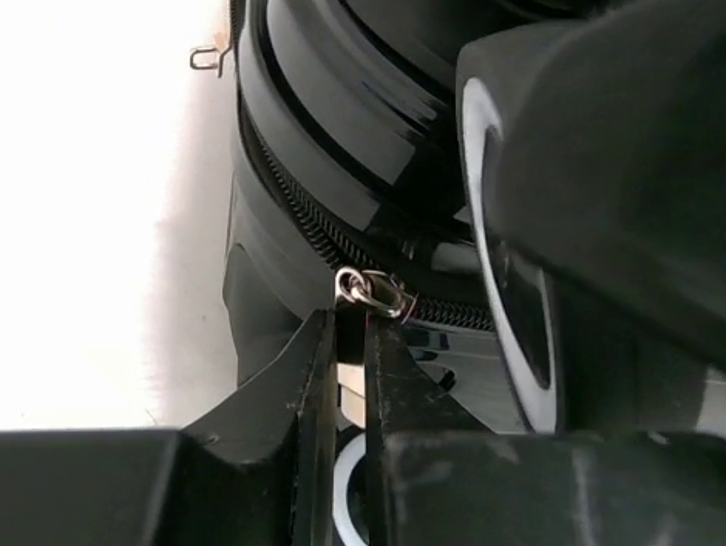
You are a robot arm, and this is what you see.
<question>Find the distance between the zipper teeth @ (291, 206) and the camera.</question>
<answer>6.2 in</answer>
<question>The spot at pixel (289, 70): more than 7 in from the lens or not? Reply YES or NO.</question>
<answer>NO</answer>
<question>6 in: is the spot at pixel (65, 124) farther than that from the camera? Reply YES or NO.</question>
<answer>YES</answer>
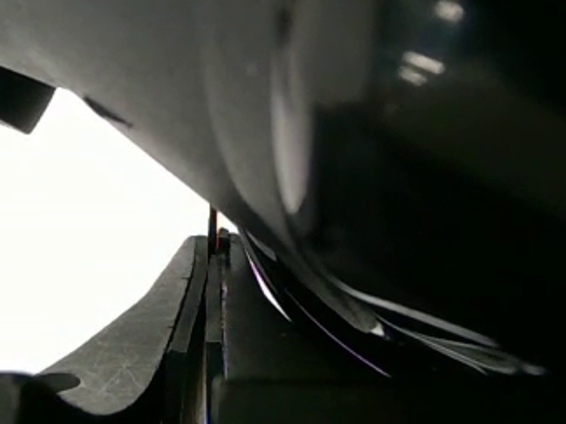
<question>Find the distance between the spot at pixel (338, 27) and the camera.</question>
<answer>2.1 in</answer>
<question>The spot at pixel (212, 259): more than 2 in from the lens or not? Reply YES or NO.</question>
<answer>YES</answer>
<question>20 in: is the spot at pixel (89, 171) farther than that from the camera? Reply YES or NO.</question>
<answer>NO</answer>
